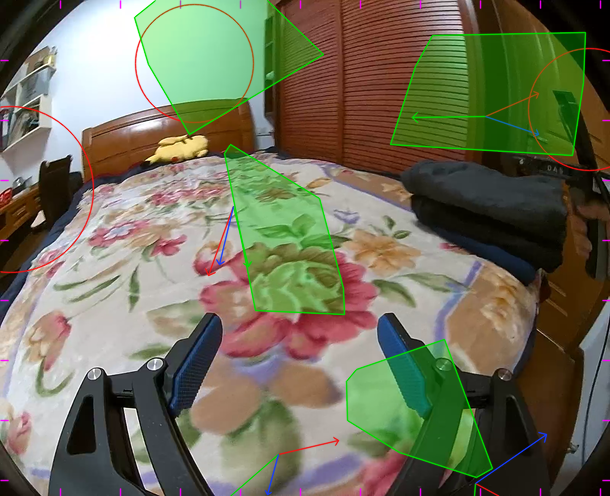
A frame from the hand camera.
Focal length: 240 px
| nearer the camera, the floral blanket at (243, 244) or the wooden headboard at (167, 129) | The floral blanket |
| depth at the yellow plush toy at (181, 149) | 133.0 centimetres |
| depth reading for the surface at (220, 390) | 19.5 centimetres |
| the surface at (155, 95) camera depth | 123.5 centimetres |
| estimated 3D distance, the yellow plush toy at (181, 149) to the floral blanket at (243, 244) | 131.7 centimetres |
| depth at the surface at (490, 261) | 35.9 centimetres |
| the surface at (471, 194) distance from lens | 34.5 centimetres |
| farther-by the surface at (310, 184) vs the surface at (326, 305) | 46.7 centimetres |
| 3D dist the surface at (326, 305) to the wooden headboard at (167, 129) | 176.2 centimetres |
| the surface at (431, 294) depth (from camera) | 30.3 centimetres |
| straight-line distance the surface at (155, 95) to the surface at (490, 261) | 211.1 centimetres |
